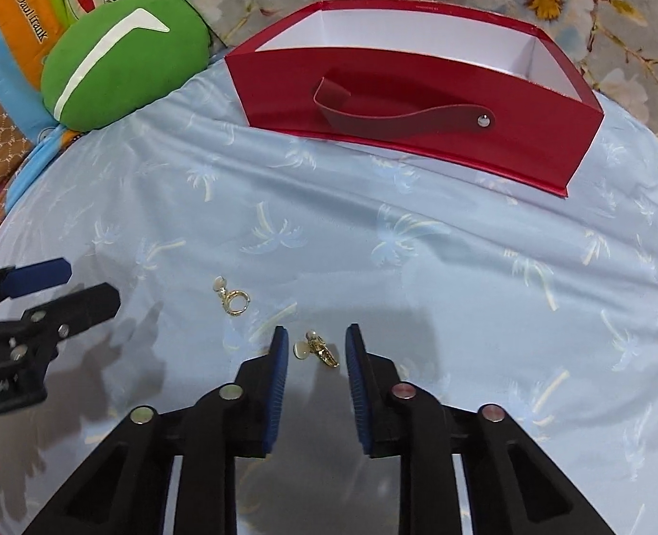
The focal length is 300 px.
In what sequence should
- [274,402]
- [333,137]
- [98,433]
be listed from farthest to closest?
[333,137], [98,433], [274,402]

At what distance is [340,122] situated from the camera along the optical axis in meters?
0.207

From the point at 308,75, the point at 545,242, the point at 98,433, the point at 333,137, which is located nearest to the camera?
the point at 98,433

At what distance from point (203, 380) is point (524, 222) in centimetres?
23.2

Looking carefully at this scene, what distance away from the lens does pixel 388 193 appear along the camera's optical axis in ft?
0.661

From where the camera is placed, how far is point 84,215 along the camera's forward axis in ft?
0.760

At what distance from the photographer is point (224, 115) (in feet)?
0.988

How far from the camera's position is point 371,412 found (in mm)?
72

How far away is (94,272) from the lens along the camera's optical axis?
186 mm

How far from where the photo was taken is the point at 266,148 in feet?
0.814

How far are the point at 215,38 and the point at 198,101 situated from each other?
24.8 centimetres

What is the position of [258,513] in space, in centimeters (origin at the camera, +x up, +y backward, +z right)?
(-11.3, -9.8, -3.1)

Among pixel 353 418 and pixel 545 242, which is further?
pixel 545 242

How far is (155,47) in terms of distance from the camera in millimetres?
343

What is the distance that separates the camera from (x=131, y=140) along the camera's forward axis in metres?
0.310

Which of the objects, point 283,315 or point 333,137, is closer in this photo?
point 283,315

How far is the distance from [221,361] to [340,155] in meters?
0.176

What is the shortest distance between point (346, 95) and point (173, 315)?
20.3 cm

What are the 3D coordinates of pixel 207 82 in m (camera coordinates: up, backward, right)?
(0.282, -0.360, -0.183)

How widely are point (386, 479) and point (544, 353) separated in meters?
0.110

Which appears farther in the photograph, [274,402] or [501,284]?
[501,284]

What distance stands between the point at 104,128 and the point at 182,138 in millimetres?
270

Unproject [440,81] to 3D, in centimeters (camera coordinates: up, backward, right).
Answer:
(13.2, -17.1, 8.1)
